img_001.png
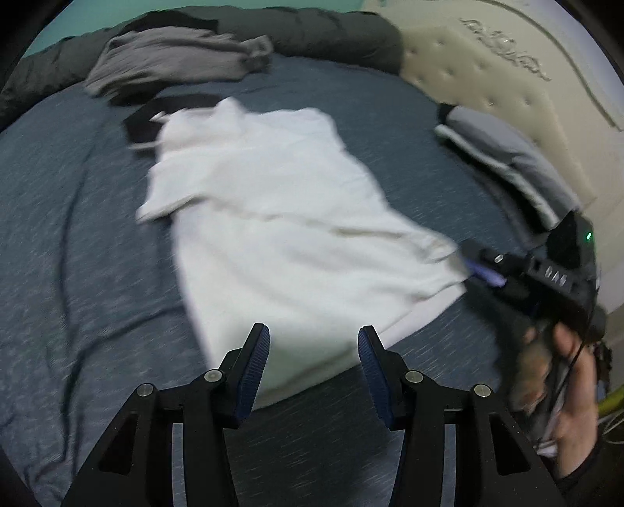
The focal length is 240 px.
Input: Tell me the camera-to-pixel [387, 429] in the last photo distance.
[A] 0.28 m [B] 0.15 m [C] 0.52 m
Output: B
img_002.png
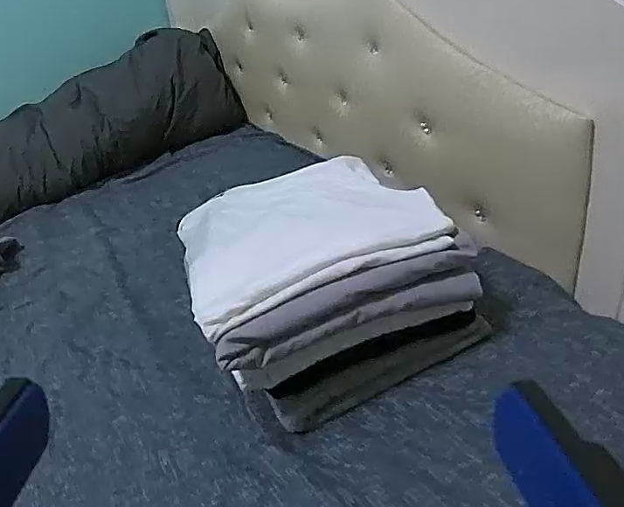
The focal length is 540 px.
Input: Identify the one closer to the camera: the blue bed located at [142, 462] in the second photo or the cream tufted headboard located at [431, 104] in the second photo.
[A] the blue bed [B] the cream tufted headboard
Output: A
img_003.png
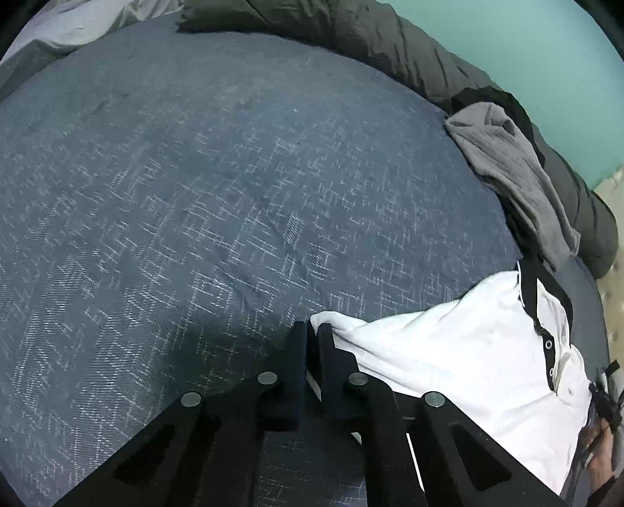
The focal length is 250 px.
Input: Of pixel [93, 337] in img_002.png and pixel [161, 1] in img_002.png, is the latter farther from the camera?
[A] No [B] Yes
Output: B
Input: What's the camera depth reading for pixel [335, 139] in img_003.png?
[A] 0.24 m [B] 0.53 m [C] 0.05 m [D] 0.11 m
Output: A
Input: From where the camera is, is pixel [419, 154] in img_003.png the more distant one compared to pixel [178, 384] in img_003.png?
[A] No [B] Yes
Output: B
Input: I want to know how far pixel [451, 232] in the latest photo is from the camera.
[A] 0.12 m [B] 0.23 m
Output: B
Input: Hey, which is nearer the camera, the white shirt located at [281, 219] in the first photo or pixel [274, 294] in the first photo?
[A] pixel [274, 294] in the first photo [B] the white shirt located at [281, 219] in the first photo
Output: A
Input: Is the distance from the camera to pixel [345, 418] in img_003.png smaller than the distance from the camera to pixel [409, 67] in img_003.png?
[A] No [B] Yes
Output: B
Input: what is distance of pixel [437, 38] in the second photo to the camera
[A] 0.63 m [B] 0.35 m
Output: A
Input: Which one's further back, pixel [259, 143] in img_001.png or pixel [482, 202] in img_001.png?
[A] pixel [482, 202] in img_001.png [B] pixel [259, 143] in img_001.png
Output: A
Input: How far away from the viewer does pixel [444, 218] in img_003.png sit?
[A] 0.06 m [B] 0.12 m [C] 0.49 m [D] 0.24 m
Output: D
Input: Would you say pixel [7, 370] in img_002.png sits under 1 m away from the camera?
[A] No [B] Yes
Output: B
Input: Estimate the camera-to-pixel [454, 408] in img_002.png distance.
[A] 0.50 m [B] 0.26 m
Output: A
